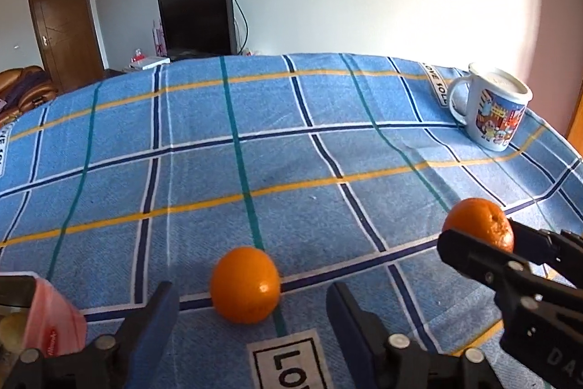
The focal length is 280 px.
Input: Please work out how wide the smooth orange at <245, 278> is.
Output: Just about 34 mm.
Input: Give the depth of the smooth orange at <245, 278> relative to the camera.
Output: Approximately 129 mm.
